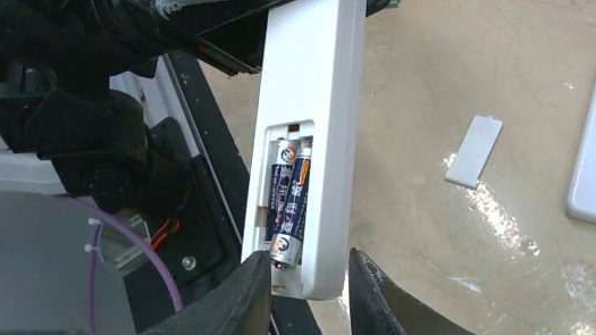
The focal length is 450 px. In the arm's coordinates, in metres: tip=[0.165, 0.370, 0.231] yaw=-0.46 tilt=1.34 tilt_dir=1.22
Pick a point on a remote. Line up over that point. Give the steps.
Remote: pixel (317, 75)
Spot straight below the gripper: (309, 259)
Offset right in the picture: about 0.011 m
Offset up in the picture: about 0.060 m
Picture right, in the arm's axes = (cos(yaw), sin(yaw)) = (cos(-0.46), sin(-0.46)) = (0.896, -0.444)
Picture up, in the arm's axes = (-sin(yaw), cos(yaw)) = (0.444, 0.896)
Move = offset right * picture right + offset up * picture up = 0.011 * (0.896, -0.444) + 0.060 * (0.444, 0.896) = (0.036, 0.049) m
Goal = tip + move = (0.165, 0.370) + (0.036, 0.049) = (0.201, 0.419) m
Distance to move = sqrt(0.036^2 + 0.049^2) = 0.061 m
Lined up already (within 0.02 m)? 0.061 >= 0.02, so no
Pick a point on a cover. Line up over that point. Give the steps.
Cover: pixel (472, 151)
Spot straight below the gripper: (309, 259)
Offset right in the picture: about 0.054 m
Offset up in the picture: about 0.147 m
Picture right, in the arm's axes = (cos(yaw), sin(yaw)) = (cos(-0.46), sin(-0.46)) = (0.896, -0.444)
Picture up, in the arm's axes = (-sin(yaw), cos(yaw)) = (0.444, 0.896)
Move = offset right * picture right + offset up * picture up = 0.054 * (0.896, -0.444) + 0.147 * (0.444, 0.896) = (0.114, 0.108) m
Goal = tip + move = (0.165, 0.370) + (0.114, 0.108) = (0.279, 0.478) m
Distance to move = sqrt(0.114^2 + 0.108^2) = 0.157 m
Lined up already (within 0.02 m)? 0.157 >= 0.02, so no
